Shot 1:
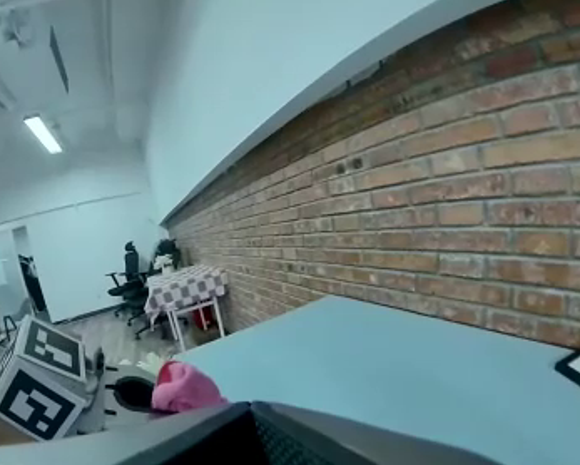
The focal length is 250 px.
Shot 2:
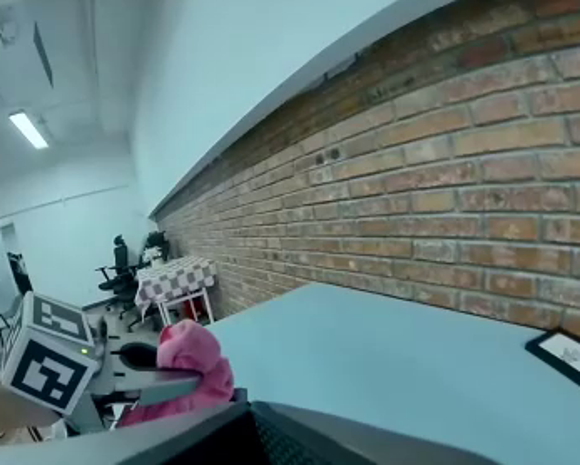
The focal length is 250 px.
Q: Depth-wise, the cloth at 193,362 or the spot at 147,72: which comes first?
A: the cloth at 193,362
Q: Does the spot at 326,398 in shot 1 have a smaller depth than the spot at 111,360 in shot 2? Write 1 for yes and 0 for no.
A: 0
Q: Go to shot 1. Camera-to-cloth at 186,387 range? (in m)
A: around 0.19 m
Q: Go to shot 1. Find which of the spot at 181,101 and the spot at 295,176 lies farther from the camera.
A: the spot at 181,101
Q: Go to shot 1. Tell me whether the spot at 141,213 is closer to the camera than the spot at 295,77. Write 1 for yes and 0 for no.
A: 0
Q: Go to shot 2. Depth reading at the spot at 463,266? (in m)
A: around 0.54 m
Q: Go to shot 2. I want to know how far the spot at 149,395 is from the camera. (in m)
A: around 0.19 m
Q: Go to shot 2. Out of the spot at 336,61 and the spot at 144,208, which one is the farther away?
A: the spot at 144,208
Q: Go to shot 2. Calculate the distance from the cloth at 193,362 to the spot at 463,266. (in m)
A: around 0.60 m
